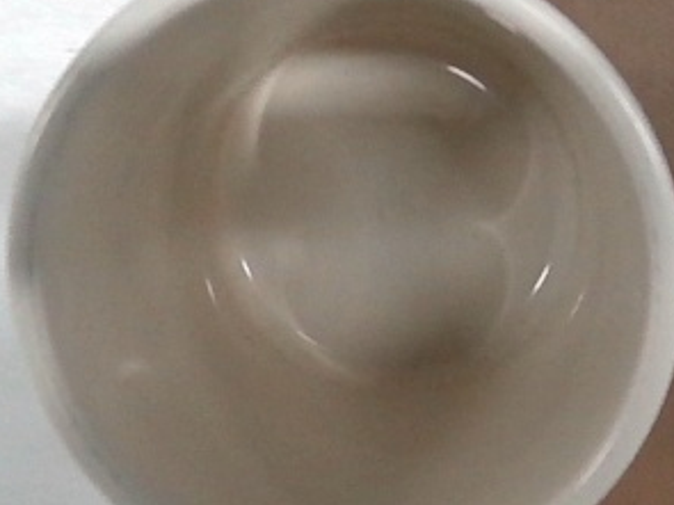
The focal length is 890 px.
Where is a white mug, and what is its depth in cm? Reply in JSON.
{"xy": [350, 259], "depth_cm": 20.2}
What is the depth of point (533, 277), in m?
0.19
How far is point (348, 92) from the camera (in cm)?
19.3
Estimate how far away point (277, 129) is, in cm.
19.5
